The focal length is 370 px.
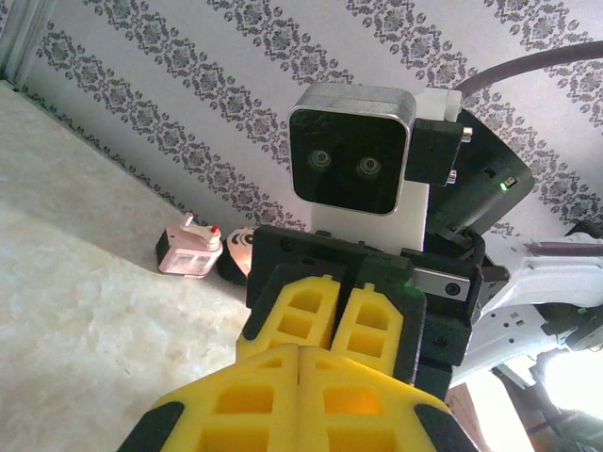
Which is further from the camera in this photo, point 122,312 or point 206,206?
point 206,206

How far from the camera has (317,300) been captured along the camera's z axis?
5.33 inches

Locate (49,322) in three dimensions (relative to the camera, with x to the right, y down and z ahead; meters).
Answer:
(-0.267, 0.101, 0.398)

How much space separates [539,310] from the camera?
0.40 meters

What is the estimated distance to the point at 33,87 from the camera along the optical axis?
0.69 meters

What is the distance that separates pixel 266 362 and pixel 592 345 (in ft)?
1.47

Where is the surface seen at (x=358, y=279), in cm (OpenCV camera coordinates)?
(2.4, 1.9, 13.9)

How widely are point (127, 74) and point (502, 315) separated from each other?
69.8 centimetres

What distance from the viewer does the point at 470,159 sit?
197 millimetres

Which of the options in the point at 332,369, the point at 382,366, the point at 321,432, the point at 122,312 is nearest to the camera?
the point at 321,432

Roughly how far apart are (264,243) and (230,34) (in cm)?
55.9

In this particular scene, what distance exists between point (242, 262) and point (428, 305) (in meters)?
0.45

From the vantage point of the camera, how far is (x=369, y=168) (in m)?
0.14

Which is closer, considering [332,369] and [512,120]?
[332,369]

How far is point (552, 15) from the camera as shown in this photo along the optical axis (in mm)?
537

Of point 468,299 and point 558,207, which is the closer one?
point 468,299

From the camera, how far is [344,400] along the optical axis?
0.07m

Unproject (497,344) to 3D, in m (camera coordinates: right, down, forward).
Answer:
(0.228, 0.130, 0.415)

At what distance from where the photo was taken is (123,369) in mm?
417

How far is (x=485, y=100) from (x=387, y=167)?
22.69 inches

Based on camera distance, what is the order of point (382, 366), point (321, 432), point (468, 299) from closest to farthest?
point (321, 432) < point (382, 366) < point (468, 299)

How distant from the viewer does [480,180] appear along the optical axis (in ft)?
0.65

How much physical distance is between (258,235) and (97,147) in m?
0.70
